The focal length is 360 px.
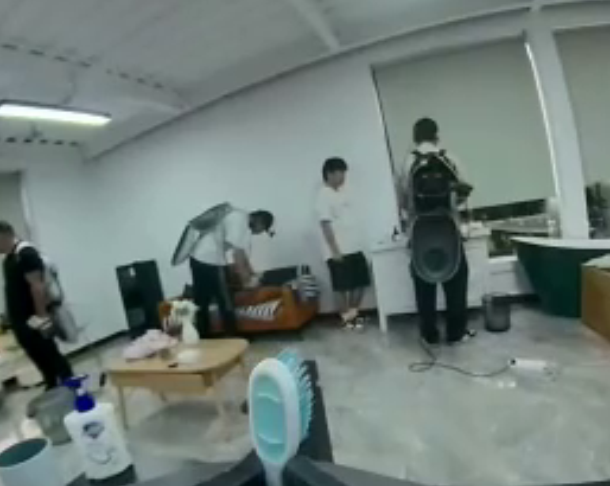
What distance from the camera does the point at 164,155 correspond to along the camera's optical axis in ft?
13.763

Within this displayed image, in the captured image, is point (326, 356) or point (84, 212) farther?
point (84, 212)

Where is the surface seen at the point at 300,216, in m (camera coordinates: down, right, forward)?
(-0.275, -0.046, 3.772)

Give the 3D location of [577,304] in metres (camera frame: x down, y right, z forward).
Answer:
(0.411, 2.064, 2.349)

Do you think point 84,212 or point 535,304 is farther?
point 84,212

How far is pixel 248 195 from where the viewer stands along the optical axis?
12.861 ft

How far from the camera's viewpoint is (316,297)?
3.661 meters

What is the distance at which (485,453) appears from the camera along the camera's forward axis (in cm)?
127.3

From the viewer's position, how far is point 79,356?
372.4 cm

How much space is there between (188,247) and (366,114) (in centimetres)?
214.1

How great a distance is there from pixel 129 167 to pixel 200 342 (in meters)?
3.221

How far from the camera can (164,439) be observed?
1794 mm

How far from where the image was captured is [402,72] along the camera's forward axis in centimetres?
340.1

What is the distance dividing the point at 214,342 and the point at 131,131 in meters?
3.336

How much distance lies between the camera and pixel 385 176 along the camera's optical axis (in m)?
3.500

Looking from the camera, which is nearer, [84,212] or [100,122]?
[100,122]

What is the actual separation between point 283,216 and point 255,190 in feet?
1.425

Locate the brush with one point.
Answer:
(274, 418)
